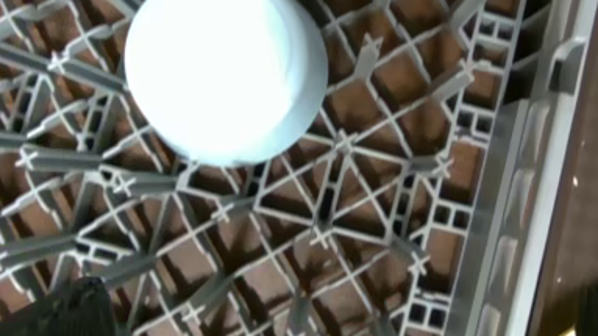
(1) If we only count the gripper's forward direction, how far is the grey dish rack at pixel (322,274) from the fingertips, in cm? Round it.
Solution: approximately 20 cm
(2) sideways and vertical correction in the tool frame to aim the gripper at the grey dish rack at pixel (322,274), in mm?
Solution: 12 mm to the left, then 169 mm down
